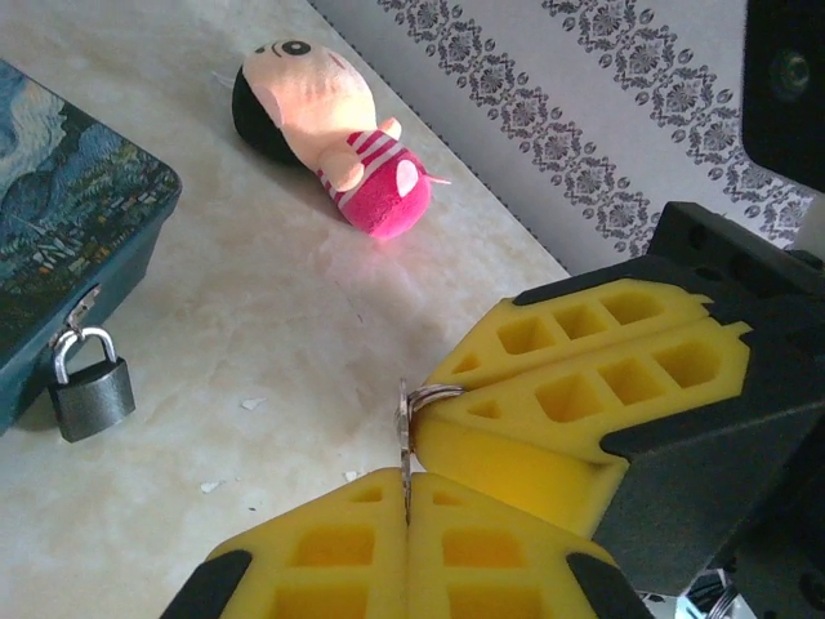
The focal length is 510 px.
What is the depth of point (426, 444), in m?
0.101
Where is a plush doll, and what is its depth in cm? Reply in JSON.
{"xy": [330, 130], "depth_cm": 37.8}
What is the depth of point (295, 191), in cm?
41.6
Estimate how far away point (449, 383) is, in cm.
10.3
